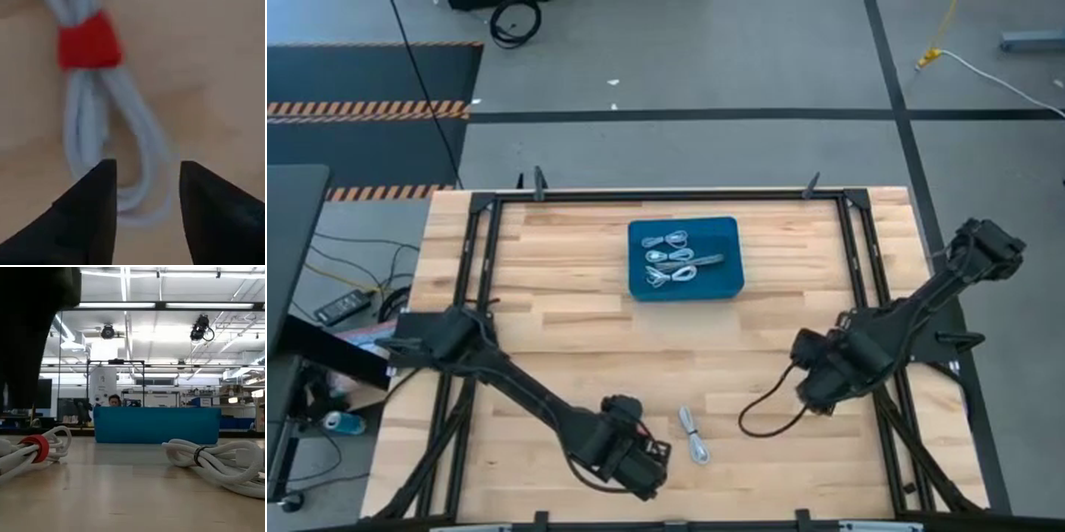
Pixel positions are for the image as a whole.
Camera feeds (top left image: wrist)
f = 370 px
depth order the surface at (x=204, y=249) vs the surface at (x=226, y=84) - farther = the surface at (x=226, y=84)
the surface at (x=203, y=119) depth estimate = 0.167 meters
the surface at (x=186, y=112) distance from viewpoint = 0.165 meters
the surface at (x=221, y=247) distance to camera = 0.076 meters
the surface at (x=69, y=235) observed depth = 0.063 meters
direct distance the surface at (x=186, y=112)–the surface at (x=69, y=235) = 0.111 meters
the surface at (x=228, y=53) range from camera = 0.161 meters
